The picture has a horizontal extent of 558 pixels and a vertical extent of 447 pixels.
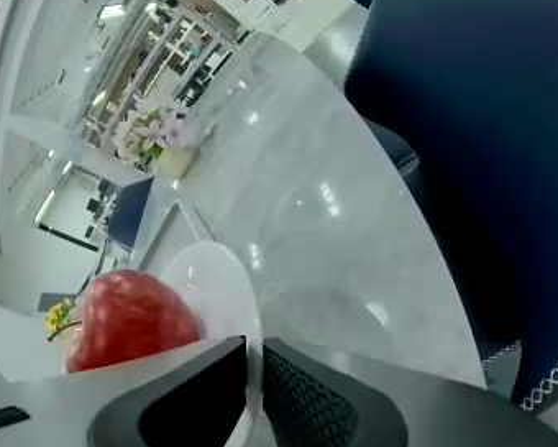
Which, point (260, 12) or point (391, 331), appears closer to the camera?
point (391, 331)

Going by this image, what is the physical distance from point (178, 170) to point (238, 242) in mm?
378

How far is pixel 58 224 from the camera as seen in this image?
15.529ft

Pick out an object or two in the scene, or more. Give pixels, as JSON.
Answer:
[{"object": "plate", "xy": [214, 275]}, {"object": "apple", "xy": [128, 319]}]

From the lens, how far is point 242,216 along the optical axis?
32.0cm

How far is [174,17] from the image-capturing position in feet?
5.754

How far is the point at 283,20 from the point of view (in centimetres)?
400.0

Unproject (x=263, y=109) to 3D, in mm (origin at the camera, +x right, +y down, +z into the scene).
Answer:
(-25, -201, 410)

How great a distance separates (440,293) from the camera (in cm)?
13.6

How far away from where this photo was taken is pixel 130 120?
1.664 ft

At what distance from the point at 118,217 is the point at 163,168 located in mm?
412

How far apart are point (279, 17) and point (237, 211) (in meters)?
5.390

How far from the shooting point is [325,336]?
177mm

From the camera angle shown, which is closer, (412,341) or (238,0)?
(412,341)

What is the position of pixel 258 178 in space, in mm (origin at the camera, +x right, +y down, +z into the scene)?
(-27, -61, 327)

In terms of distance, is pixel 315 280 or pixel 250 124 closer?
pixel 315 280

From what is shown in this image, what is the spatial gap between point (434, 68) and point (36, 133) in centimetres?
362.3

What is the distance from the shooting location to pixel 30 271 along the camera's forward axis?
341.7 cm
